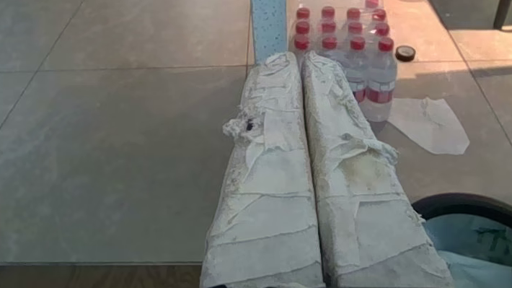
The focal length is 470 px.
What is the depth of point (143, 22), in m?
1.55
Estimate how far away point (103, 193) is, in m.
0.99
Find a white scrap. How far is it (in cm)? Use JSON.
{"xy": [425, 119], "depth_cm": 114.3}
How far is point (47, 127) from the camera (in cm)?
116.3
